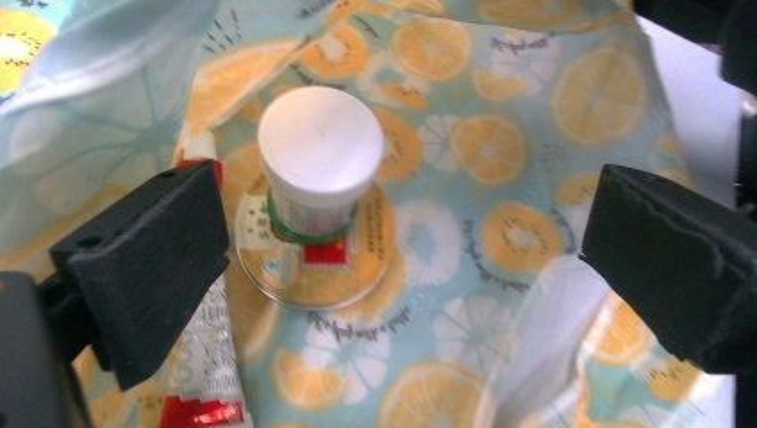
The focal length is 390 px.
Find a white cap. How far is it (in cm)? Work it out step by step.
Position in the image: (318, 132)
Edge pixels: (263, 156), (381, 136)
Apparent size = √((381 − 263)² + (156 − 136)²) = 120 px
Real size ≈ 3.9 cm
Distance from the camera = focal length × real size / apparent size = 390 × 3.9 / 120 = 12.7 cm
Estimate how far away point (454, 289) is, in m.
0.197
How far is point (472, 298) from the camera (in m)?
0.196
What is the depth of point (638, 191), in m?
0.076
